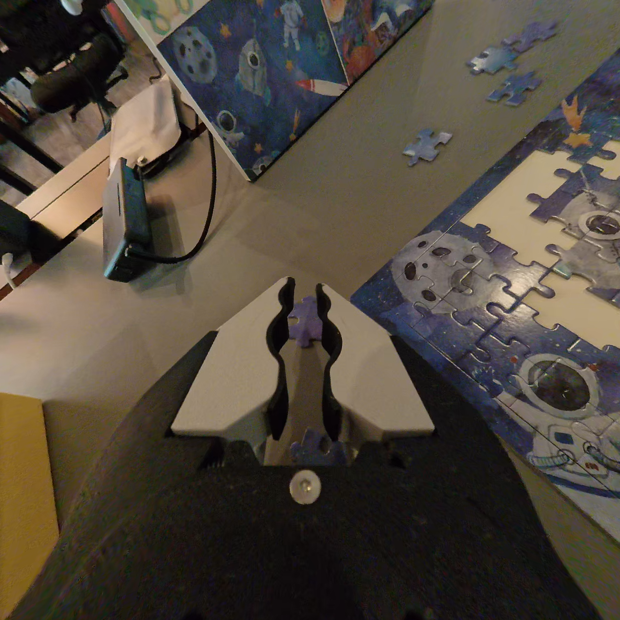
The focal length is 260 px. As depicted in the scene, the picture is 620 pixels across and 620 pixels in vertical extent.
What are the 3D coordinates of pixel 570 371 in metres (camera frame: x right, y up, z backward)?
(0.135, -0.032, -0.135)

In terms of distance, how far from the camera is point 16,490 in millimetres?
169

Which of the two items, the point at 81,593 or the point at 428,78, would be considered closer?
the point at 81,593

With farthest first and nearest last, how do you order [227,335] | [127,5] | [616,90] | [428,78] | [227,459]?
1. [428,78]
2. [616,90]
3. [127,5]
4. [227,335]
5. [227,459]

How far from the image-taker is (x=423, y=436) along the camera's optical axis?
0.209 feet

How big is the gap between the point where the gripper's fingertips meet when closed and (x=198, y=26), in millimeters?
215

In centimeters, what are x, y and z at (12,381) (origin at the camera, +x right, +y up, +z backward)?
(-28.4, -6.8, -24.8)

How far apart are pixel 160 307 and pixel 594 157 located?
0.346 metres

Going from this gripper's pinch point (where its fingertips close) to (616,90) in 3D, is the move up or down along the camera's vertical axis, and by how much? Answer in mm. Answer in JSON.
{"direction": "up", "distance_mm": 145}

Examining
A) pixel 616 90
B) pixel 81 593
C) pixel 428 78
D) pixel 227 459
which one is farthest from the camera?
pixel 428 78

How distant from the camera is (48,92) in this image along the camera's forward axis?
131.1 cm

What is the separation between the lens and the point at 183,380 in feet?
0.251

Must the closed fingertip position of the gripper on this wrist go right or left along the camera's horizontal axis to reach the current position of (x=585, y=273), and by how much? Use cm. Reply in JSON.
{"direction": "right", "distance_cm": 15.9}

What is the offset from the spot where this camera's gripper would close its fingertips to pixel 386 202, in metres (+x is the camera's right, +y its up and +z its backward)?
(0.061, 0.072, -0.056)

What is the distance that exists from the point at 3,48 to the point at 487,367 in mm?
2020

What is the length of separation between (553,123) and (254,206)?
24.5 centimetres

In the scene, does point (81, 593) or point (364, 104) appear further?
point (364, 104)

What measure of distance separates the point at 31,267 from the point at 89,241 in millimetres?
91

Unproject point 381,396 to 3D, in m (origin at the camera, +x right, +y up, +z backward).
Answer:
(0.020, -0.024, -0.072)

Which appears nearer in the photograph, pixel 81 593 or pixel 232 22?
pixel 81 593

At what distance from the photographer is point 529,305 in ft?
0.498

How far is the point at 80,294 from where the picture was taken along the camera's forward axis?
26.9cm

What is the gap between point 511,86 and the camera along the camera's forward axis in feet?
0.716

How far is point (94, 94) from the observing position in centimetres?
142.1

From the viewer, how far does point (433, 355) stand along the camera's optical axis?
0.511 ft

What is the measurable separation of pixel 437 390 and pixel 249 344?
0.199ft

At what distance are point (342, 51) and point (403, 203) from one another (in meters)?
0.185
